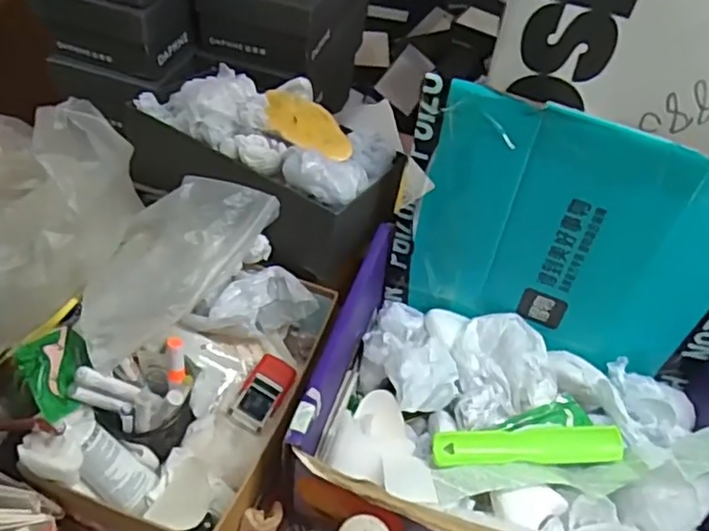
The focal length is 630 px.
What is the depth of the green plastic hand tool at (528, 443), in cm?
62.1
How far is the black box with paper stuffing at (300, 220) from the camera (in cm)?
72.9
